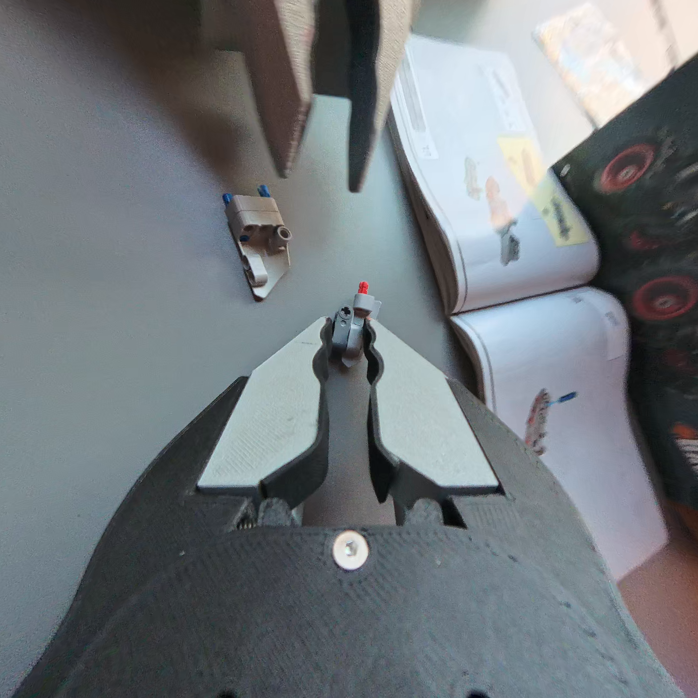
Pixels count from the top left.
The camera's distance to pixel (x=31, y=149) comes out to 12.9 cm.
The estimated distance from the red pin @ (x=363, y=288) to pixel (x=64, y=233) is 13.7 cm.
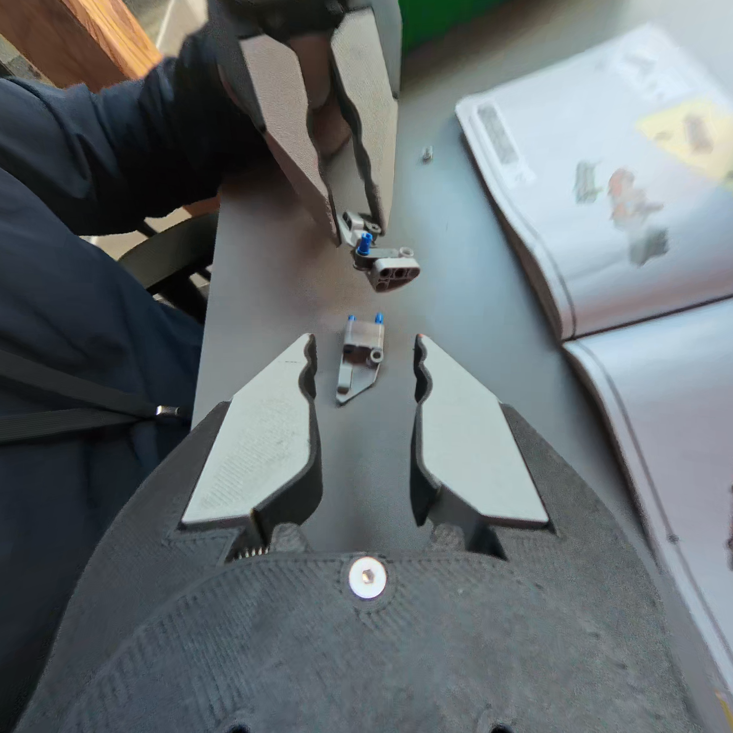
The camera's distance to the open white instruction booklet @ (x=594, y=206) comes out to 16.1 cm.
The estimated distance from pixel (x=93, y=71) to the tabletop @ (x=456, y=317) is 97.5 cm.
